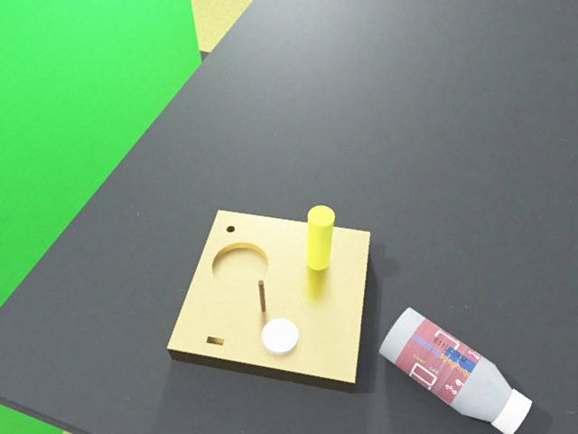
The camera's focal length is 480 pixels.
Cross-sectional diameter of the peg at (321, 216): 2 centimetres
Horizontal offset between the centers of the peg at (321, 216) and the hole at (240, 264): 7 centimetres
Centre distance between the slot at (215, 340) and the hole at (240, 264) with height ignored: 7 centimetres
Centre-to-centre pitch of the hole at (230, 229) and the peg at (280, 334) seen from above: 12 centimetres
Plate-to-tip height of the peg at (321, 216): 6 centimetres
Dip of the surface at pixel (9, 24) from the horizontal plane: 90 deg
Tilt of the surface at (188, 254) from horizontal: 0 deg
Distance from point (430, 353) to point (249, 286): 16 centimetres
